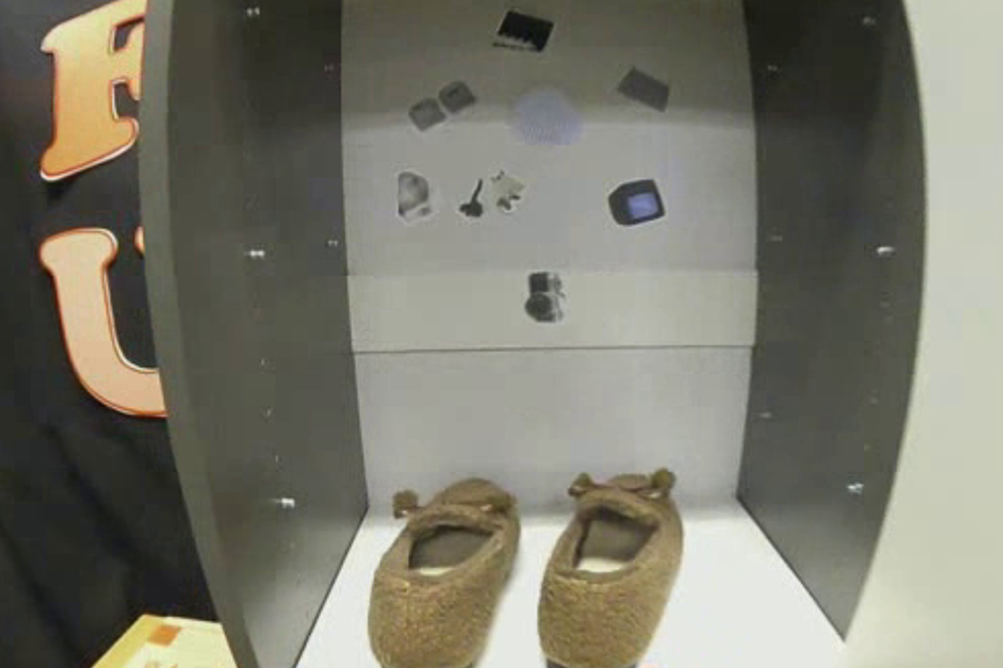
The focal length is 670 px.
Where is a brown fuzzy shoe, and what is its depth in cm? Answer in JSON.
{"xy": [440, 577], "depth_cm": 33.1}
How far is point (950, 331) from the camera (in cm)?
24.2
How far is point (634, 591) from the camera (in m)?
0.338
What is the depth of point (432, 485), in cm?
57.9
